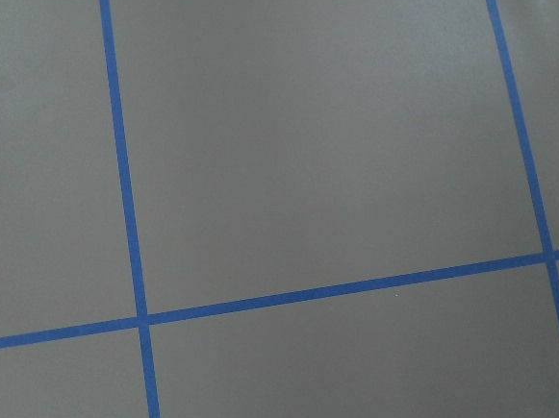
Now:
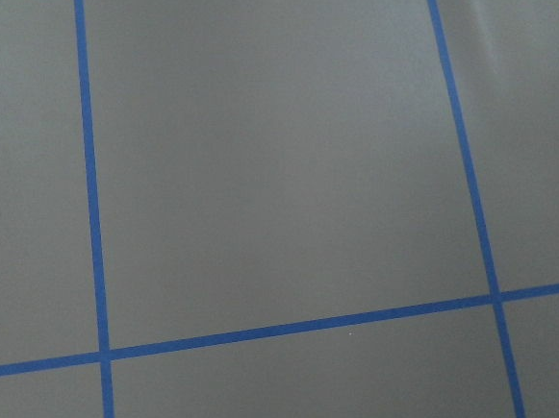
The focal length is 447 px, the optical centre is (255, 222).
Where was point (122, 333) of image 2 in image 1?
[160, 298]
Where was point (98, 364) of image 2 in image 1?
[137, 329]
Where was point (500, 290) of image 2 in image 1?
[554, 249]
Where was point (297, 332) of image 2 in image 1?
[341, 295]
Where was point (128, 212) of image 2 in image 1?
[161, 173]
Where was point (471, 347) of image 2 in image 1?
[523, 307]
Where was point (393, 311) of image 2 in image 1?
[440, 272]
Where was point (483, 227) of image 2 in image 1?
[534, 182]
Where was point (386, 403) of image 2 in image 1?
[434, 365]
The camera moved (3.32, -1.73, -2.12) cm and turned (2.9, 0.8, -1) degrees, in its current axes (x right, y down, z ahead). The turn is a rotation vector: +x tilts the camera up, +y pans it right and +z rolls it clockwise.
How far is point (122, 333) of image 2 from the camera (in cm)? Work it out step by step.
Match in image 1: (160, 298)
Lens distortion: small
Without the rotation = (160, 298) rotated by (-2.9, -0.8, 1) degrees = (151, 320)
Parallax in x = 151 − 122 = 29 px
Pixels from centre = 151 − 255 = -104 px
Depth = (focal length × move right − pixels from centre × move ahead) ÷ parallax = (447 × 3.32 − (-104) × (-2.12)) ÷ 29 = (1484.04 − 220.48) ÷ 29 = 1263.56 ÷ 29 = 43.6 cm
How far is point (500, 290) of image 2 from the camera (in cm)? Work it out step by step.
Match in image 1: (554, 249)
Lens distortion: small
Without the rotation = (554, 249) rotated by (-2.9, -0.8, 1) degrees = (546, 277)
Parallax in x = 546 − 500 = 46 px
Pixels from centre = 546 − 255 = 291 px
Depth = (focal length × move right − pixels from centre × move ahead) ÷ parallax = (447 × 3.32 − 291 × (-2.12)) ÷ 46 = (1484.04 − (-616.92)) ÷ 46 = 2100.96 ÷ 46 = 45.7 cm
